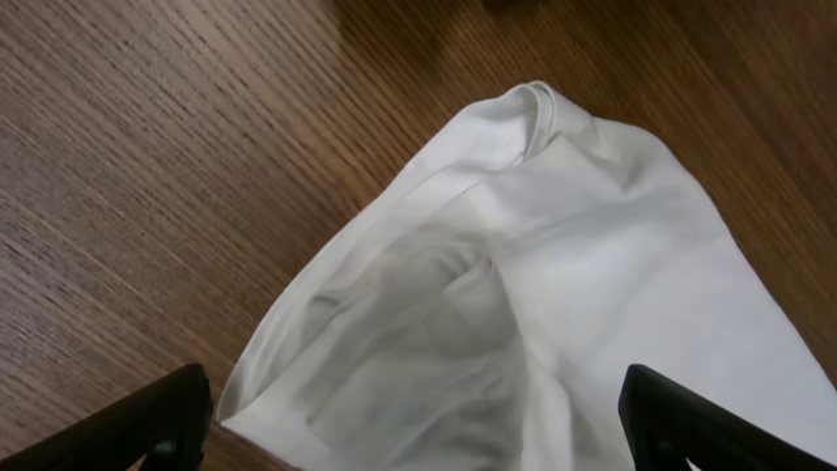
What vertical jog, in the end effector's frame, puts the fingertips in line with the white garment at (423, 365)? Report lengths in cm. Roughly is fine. Move 3 centimeters down.
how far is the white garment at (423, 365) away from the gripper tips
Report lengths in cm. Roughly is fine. Distance from the fingertips to the white garment: 5 centimeters.
